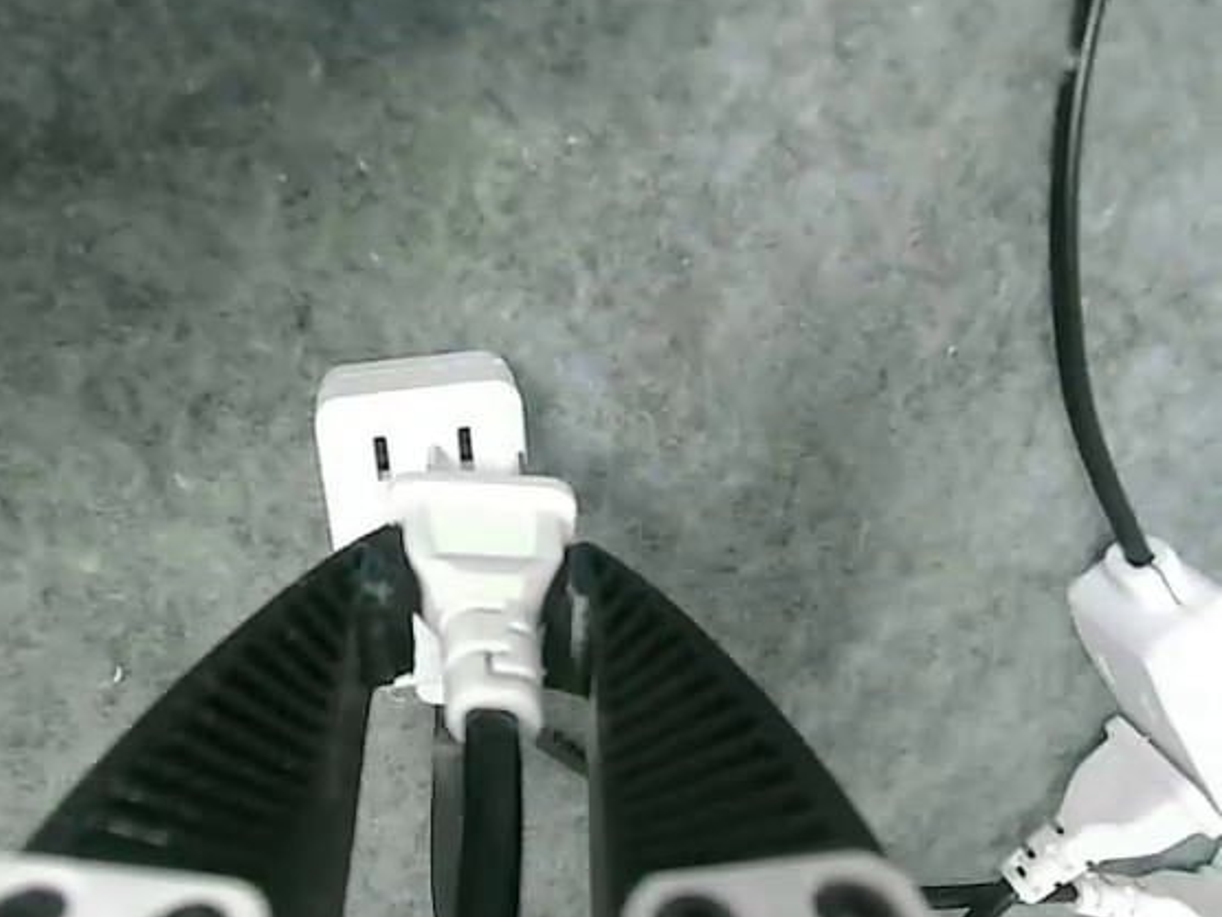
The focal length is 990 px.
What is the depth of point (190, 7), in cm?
13.8
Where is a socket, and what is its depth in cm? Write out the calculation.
Pixel: (414, 436)
Endpoints: (320, 460), (524, 426)
Apparent size = sqrt((524 - 320)^2 + (460 - 426)^2) = 207 px
True size ≈ 3.0 cm
Distance from the camera = focal length * true size / apparent size = 990 * 3.0 / 207 = 14.3 cm
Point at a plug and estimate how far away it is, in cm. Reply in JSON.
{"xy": [480, 568], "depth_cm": 12.5}
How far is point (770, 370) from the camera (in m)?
0.166
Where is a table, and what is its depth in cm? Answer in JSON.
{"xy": [82, 214], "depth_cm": 14.4}
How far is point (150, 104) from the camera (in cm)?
14.1
